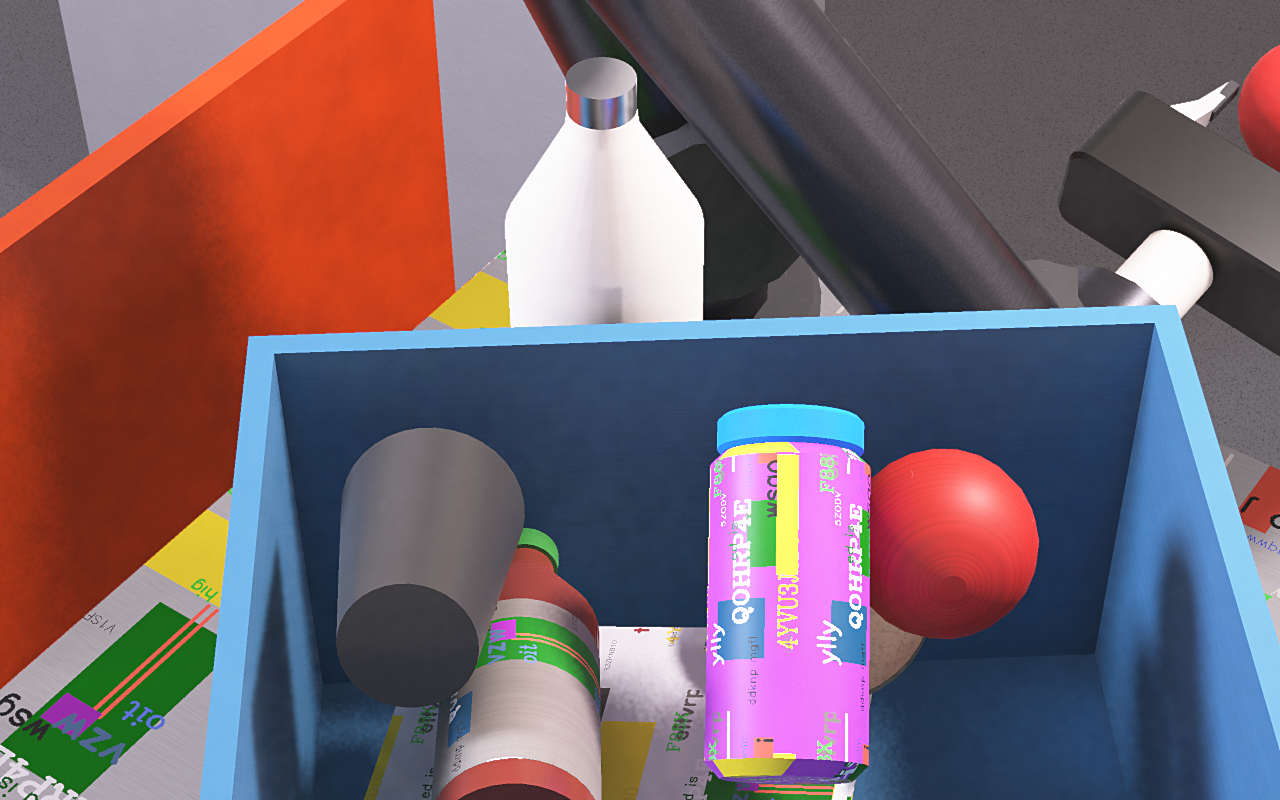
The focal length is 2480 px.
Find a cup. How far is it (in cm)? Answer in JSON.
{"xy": [422, 562], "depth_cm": 93.4}
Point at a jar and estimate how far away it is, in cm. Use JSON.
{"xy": [788, 597], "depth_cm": 94.6}
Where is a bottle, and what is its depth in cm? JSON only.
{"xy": [527, 694], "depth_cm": 97.1}
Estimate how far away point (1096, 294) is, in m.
1.245
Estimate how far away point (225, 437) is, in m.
1.513
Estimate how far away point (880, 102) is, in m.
1.170
